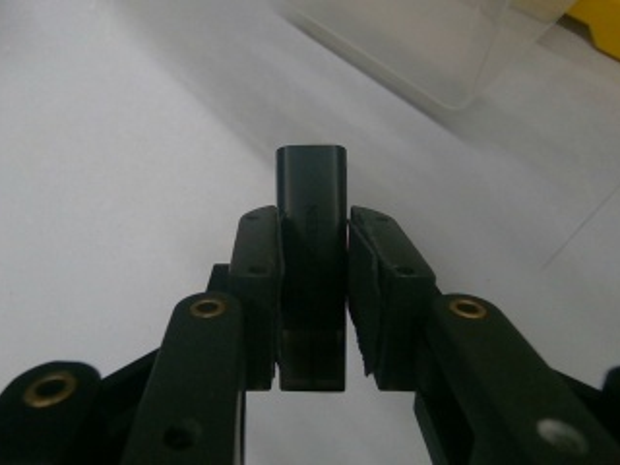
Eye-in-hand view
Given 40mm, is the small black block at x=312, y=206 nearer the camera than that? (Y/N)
N
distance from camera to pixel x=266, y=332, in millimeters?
about 74mm
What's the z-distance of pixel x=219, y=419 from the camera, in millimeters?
about 49mm
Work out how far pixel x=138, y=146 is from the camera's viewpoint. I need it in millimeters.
about 202mm
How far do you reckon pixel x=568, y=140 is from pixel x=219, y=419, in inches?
about 7.7in
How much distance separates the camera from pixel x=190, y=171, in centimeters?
about 19.4cm
